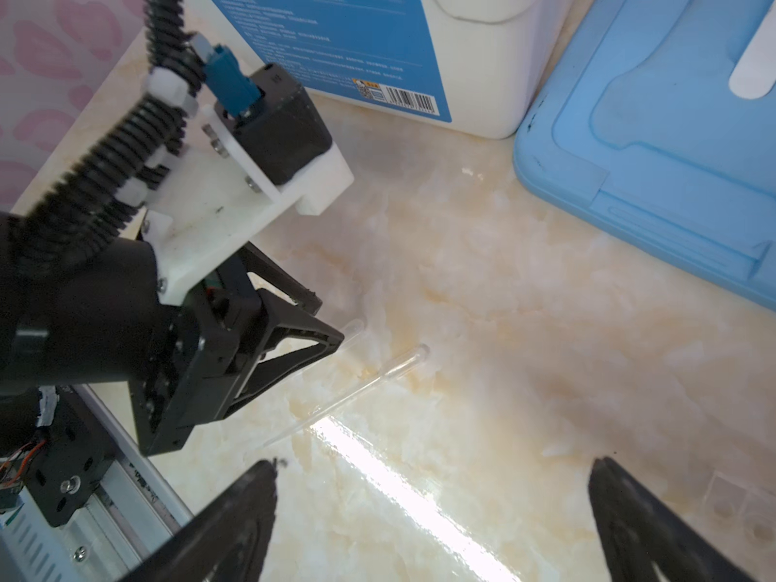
For the fingertips to be even with the white storage bin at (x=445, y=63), the arm must advance 175 millimetres.
For the fingertips to be even with the blue lid at (x=752, y=190), the arm must advance 140 millimetres.
The lateral shift required before the jaws line up with the blue lid at (x=752, y=190) is 199 millimetres to the right.
For the TCP to aim directly at the white storage bin, the required in-plane correction is 11 millimetres to the right and 114 millimetres up.
